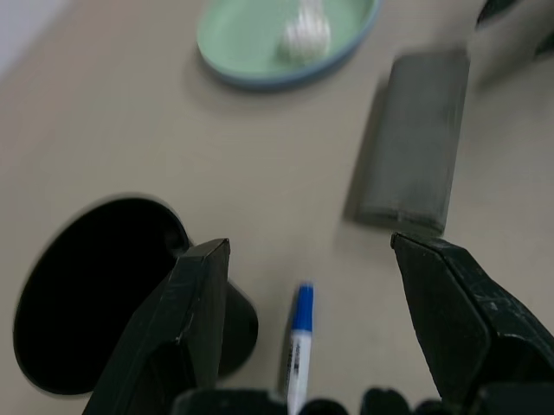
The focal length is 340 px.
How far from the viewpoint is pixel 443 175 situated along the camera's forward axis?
21.4cm

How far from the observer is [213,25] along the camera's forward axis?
1.256ft

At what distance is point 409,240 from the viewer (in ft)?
0.320

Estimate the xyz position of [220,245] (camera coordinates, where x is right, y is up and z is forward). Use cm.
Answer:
(-1.6, -1.0, 9.7)

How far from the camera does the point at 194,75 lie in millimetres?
365

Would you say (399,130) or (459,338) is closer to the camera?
(459,338)

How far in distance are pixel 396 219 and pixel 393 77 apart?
118 mm

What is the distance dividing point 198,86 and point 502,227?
30.1cm

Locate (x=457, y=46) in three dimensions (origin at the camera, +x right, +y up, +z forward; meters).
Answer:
(0.153, 0.140, 0.288)

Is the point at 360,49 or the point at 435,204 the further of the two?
the point at 360,49

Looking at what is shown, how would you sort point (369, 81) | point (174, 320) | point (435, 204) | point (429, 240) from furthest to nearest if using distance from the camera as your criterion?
point (369, 81)
point (435, 204)
point (429, 240)
point (174, 320)

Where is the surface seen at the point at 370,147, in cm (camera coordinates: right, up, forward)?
(7.3, 4.9, 27.1)

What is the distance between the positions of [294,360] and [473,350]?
0.153 meters

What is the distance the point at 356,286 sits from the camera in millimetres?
224

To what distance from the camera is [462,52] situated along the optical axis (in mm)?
251

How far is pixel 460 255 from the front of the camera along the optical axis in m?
0.078

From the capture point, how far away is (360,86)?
0.297m

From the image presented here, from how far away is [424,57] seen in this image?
0.257m

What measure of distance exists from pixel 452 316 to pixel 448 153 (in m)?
0.178

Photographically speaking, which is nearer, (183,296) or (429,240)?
(183,296)

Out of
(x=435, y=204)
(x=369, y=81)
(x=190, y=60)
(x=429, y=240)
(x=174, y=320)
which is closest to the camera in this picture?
(x=174, y=320)

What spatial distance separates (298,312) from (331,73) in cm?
21.7

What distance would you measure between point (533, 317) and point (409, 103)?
8.36 inches
